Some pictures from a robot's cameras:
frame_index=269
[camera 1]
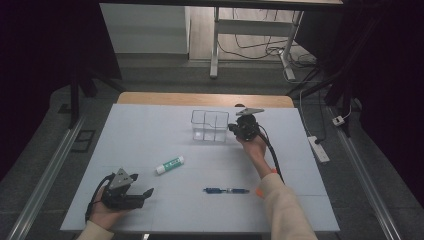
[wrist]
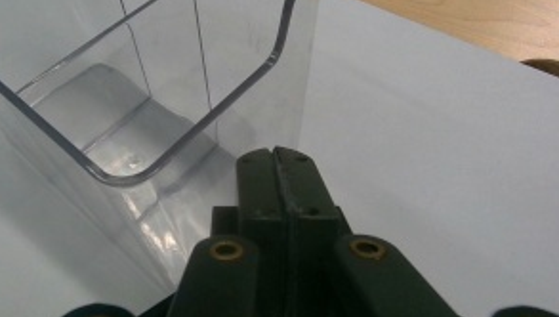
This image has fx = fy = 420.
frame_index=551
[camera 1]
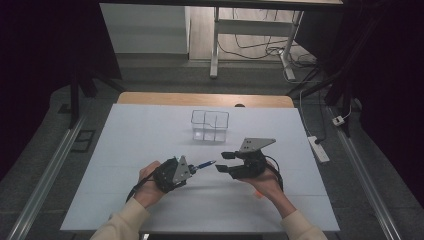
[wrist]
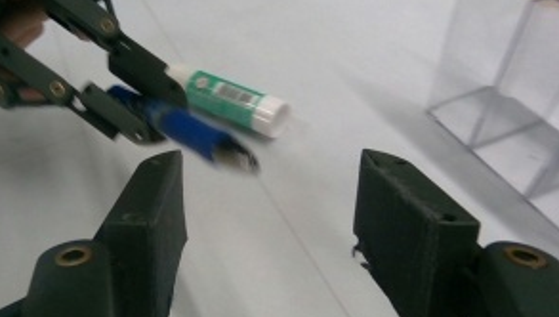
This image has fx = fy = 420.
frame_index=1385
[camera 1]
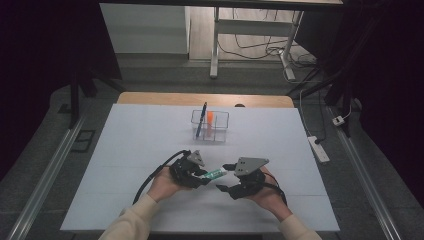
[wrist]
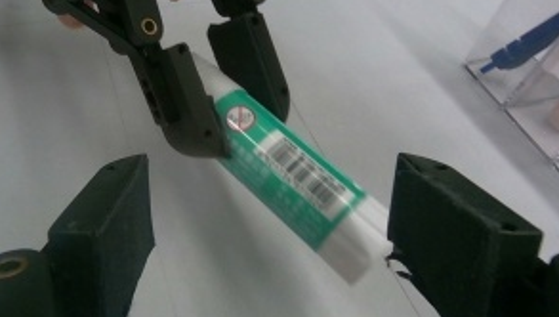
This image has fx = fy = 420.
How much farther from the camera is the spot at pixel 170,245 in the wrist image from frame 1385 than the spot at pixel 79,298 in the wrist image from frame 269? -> 0.031 metres.
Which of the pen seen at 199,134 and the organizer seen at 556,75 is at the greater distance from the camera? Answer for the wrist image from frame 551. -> The organizer.
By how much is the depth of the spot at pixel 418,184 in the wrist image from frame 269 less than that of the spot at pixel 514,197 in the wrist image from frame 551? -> 0.066 metres.
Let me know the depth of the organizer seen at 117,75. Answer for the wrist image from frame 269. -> 0.200 metres.
